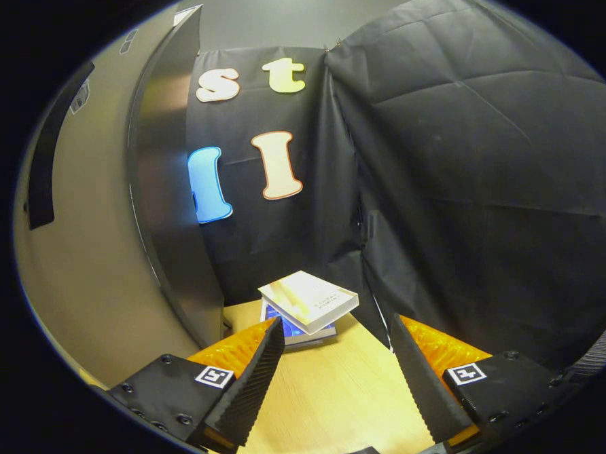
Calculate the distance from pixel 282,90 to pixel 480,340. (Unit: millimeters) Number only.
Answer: 1303
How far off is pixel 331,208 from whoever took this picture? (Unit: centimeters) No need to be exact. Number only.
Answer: 87
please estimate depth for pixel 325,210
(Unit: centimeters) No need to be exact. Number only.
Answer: 88
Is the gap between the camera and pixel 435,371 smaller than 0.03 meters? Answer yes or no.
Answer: No.
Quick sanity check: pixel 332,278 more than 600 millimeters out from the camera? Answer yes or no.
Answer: Yes.
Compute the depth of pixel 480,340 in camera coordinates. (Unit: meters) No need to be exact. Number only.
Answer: 0.39
